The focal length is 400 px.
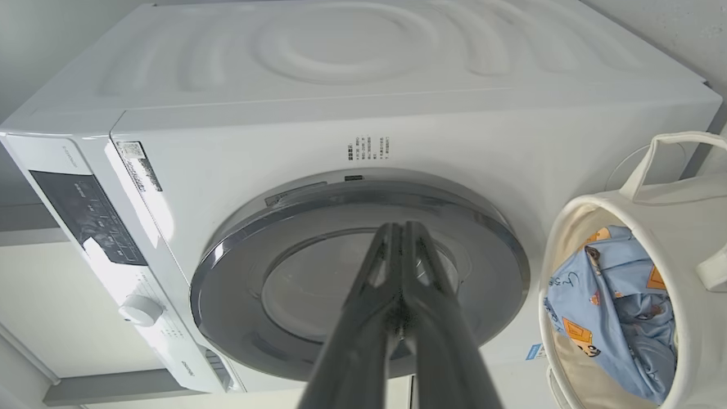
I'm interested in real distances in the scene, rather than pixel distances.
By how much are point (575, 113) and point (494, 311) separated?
0.342 m

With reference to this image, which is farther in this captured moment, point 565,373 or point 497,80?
point 565,373

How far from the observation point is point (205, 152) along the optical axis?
0.441 m

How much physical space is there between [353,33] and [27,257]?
1384mm

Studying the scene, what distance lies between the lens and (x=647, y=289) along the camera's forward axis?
0.393 m

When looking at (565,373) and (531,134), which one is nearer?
(531,134)

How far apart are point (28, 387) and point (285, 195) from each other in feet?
6.432

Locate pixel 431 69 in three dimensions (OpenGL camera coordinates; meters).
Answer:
(0.084, 0.171, -0.498)

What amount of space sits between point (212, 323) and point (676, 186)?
2.003 feet

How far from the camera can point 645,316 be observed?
421mm

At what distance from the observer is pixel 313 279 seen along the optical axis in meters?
0.623

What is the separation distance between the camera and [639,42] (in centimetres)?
54.6

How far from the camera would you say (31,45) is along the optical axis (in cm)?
120.6

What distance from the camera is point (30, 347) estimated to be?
1662mm

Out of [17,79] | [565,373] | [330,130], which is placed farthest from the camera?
[17,79]

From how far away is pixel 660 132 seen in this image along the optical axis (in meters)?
0.455

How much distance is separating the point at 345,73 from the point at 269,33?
0.183 m

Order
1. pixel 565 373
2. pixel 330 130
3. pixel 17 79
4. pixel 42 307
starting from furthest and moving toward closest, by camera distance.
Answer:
pixel 42 307
pixel 17 79
pixel 565 373
pixel 330 130

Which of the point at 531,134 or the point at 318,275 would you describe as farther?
the point at 318,275

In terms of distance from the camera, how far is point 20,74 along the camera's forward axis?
1.256 meters

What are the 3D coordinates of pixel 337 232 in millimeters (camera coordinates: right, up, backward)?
(-33, -35, -516)

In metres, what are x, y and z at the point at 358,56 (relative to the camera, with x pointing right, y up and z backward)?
(-0.007, 0.201, -0.537)

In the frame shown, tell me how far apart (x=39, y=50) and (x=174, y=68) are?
1026mm
